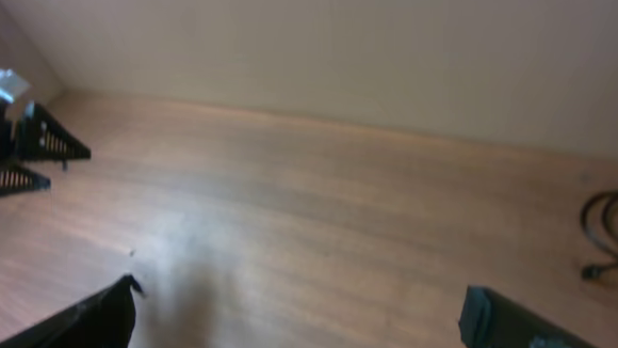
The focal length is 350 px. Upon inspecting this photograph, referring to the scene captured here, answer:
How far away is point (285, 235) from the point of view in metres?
0.55

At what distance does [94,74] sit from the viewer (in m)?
0.88

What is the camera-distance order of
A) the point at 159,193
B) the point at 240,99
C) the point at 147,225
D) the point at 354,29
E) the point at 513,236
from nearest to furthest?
the point at 513,236, the point at 354,29, the point at 147,225, the point at 159,193, the point at 240,99

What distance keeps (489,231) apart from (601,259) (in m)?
0.13

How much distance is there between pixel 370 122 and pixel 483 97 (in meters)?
0.20

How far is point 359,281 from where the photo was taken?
0.48 m

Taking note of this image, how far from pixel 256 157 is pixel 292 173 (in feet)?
0.29

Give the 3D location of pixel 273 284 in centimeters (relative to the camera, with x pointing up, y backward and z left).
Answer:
(-15.9, -49.6, 5.2)

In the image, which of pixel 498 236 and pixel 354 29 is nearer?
pixel 498 236

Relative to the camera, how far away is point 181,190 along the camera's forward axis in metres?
0.64

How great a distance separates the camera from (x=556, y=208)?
50.9 cm

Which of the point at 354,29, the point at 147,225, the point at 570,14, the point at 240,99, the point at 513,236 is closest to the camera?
the point at 570,14

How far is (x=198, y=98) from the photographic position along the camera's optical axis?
0.81 metres

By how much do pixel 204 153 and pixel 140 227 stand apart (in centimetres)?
18.9

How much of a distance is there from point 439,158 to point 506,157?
10.7 cm

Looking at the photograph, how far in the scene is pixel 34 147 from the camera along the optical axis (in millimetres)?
345

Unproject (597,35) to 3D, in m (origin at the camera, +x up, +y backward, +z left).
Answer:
(0.174, -0.437, -0.362)

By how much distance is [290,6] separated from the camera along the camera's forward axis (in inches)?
21.87

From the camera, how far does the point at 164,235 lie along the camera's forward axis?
581mm

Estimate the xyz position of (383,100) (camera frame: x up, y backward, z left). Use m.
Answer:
(0.132, -0.628, -0.134)

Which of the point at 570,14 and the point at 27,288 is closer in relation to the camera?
the point at 570,14

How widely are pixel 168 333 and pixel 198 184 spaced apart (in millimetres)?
267

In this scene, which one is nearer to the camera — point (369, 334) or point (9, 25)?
point (369, 334)
